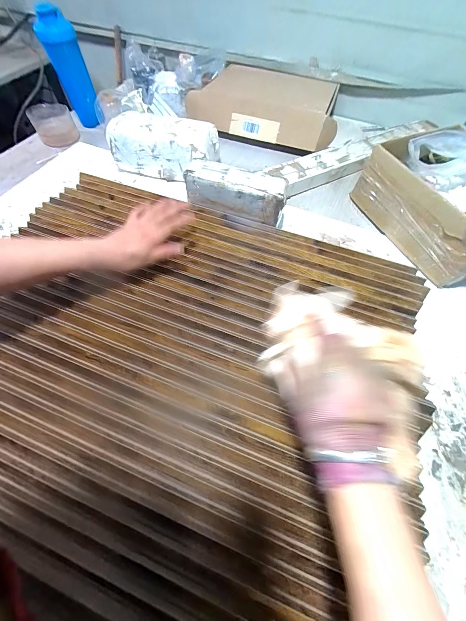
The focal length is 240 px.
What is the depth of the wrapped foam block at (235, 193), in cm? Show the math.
Edges: (183, 178), (285, 204)
Real size: about 21.3 cm
Size in the image = sqrt((285 - 183)^2 + (204 - 178)^2) = 105 px
Depth = focal length * real size / size in the image = 240 * 21.3 / 105 = 48.7 cm
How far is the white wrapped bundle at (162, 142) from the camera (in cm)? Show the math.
Edges: (106, 139), (220, 155)
Real size: about 28.4 cm
Size in the image = sqrt((220 - 106)^2 + (155 - 139)^2) = 115 px
Depth = focal length * real size / size in the image = 240 * 28.4 / 115 = 59.3 cm
